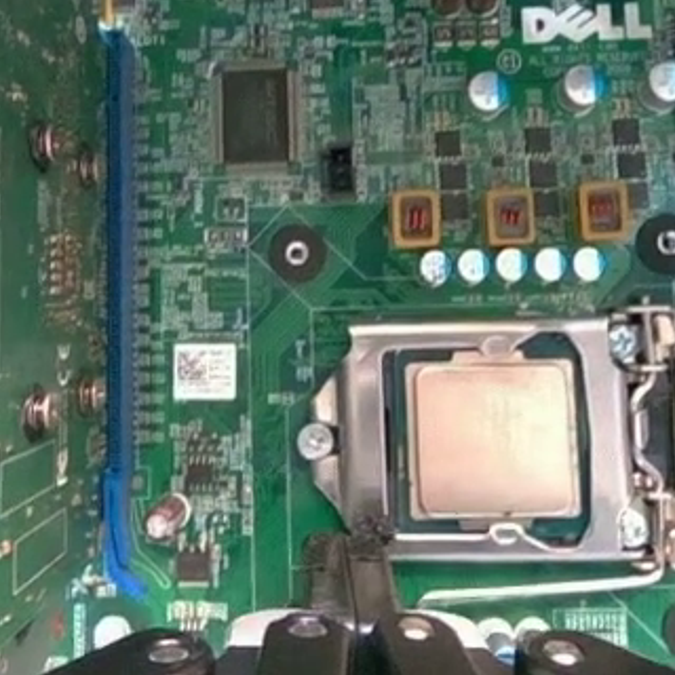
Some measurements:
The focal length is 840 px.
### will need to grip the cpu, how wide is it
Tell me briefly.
Close to 0.032 m.

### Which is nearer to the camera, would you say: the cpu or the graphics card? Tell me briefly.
The graphics card is nearer the lens.

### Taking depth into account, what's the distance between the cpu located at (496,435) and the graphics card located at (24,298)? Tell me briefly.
Just about 0.093 m.

